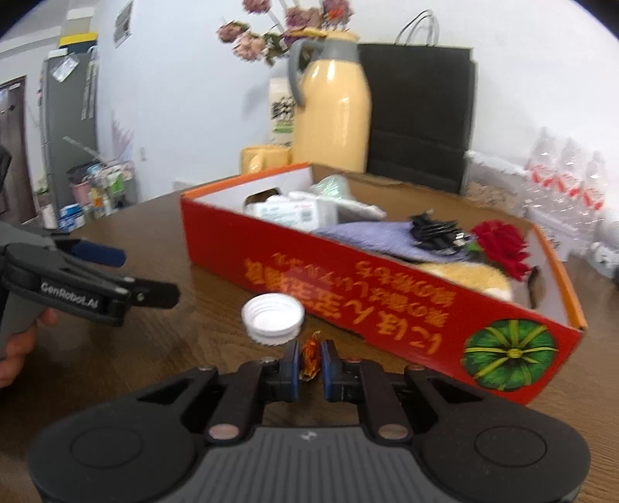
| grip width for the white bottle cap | 41 millimeters |
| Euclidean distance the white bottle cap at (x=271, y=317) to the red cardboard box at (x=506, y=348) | 153 millimeters |
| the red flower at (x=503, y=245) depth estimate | 177 millimeters |
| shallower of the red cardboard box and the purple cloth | The red cardboard box |
